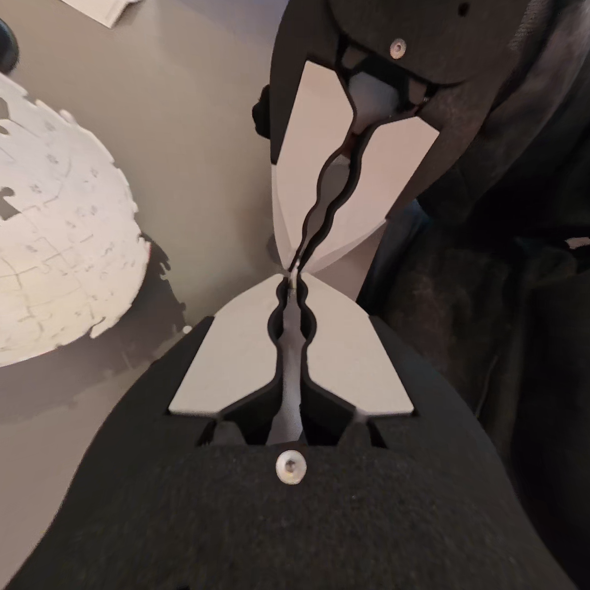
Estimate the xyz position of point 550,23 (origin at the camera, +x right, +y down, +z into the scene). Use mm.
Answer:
(147, -156, 142)

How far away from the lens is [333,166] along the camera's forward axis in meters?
0.24

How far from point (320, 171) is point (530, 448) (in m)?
0.27

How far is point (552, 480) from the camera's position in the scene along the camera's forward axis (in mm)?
186

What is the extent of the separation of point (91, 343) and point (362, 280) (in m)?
0.20

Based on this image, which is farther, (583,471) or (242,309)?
(583,471)

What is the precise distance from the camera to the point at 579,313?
7.32 inches

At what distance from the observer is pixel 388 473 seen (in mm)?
48

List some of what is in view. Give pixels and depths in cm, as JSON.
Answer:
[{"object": "grey table", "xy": [191, 127], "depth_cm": 21.4}, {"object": "white half-built puzzle ball", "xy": [64, 239], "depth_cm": 16.0}]

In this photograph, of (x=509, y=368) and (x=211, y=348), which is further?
(x=509, y=368)

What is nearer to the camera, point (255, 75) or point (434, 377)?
point (434, 377)

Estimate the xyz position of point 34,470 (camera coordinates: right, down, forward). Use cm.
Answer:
(-14.4, 9.7, 13.7)

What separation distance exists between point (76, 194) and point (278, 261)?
136 millimetres

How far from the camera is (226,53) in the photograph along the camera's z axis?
24.3 cm

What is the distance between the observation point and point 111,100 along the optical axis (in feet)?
0.66

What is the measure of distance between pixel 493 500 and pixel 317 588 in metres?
0.04

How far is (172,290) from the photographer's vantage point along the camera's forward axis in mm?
179

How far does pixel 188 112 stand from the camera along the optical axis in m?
0.22
